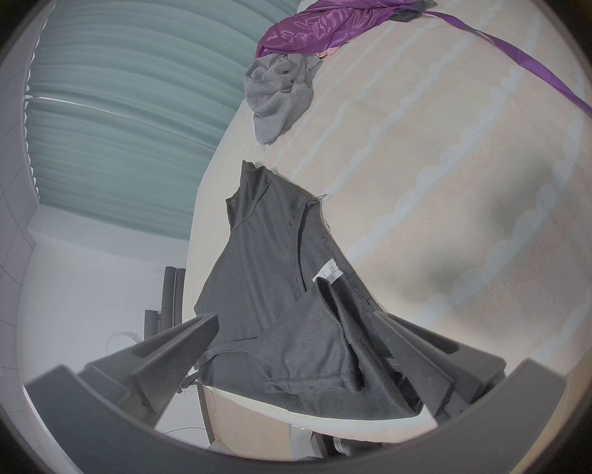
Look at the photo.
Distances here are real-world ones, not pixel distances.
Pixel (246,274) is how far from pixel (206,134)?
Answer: Approximately 63.1 inches
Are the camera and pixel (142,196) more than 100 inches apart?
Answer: No
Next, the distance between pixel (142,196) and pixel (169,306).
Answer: Approximately 56.1 inches
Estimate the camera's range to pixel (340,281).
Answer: Approximately 6.1 inches
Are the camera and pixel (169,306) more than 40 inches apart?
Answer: Yes
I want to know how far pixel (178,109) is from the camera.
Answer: Approximately 39.9 inches
